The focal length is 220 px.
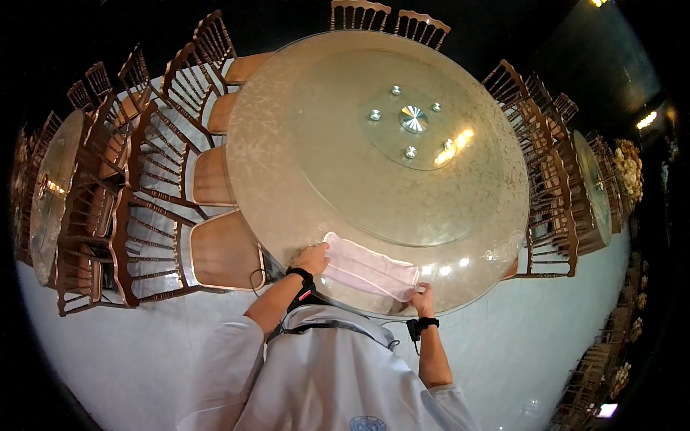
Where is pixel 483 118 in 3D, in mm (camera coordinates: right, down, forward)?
(821, -533, 1078)

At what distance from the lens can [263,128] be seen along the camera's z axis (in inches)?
30.53

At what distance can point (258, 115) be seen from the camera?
78.3cm

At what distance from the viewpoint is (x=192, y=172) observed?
1.272m

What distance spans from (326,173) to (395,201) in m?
0.261

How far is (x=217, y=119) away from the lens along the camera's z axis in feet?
3.633

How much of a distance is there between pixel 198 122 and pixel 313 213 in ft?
3.017

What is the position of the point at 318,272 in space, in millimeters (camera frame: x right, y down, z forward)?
(-74, 166, 541)

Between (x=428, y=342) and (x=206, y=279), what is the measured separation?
0.930m

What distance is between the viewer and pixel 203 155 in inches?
39.45

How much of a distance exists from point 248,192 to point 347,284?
44.8cm

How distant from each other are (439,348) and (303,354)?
338mm

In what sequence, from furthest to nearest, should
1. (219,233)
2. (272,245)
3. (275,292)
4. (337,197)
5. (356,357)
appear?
(219,233), (337,197), (272,245), (275,292), (356,357)

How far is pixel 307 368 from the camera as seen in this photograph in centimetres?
27.2

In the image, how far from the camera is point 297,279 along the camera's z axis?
0.469 meters

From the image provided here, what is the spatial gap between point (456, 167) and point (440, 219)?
28.1 cm

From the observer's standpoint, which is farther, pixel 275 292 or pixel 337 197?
pixel 337 197

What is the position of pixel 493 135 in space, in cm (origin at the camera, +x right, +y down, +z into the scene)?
(85.4, -41.8, 104.9)

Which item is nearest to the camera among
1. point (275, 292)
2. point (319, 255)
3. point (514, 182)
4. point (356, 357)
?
point (356, 357)

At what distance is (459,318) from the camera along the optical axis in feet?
5.010

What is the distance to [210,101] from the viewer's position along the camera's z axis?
154.4 cm

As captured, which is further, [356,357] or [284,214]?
[284,214]

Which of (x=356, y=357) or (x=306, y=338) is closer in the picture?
(x=356, y=357)
